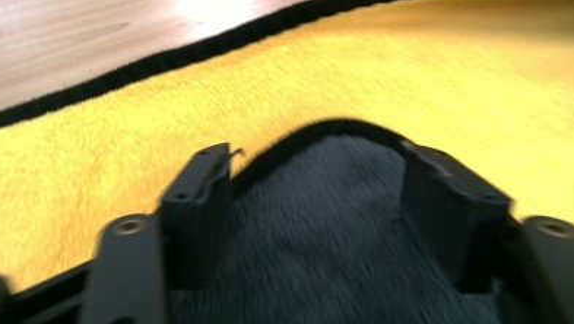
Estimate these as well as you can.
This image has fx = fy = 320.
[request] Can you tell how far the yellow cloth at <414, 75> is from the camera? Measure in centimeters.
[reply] 15 cm
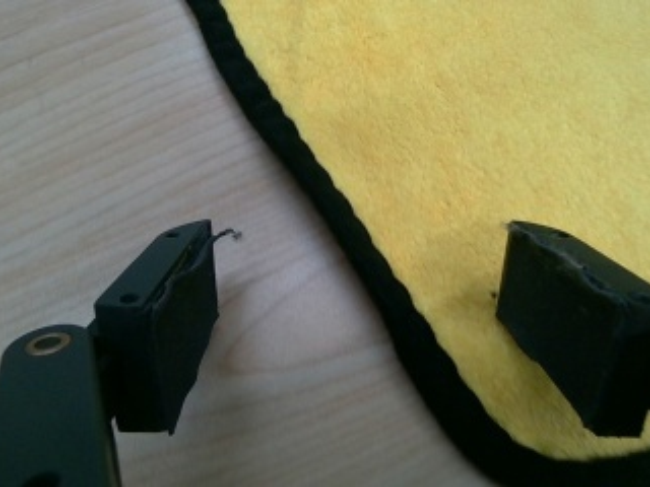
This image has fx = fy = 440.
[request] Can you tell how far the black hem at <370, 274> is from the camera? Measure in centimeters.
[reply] 11 cm
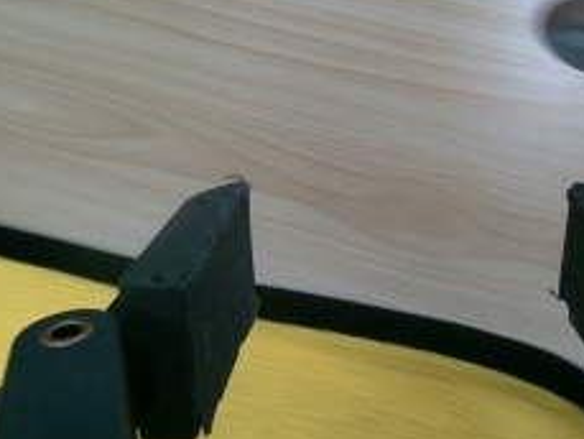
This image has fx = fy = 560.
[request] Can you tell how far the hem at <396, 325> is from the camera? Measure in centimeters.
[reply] 16 cm
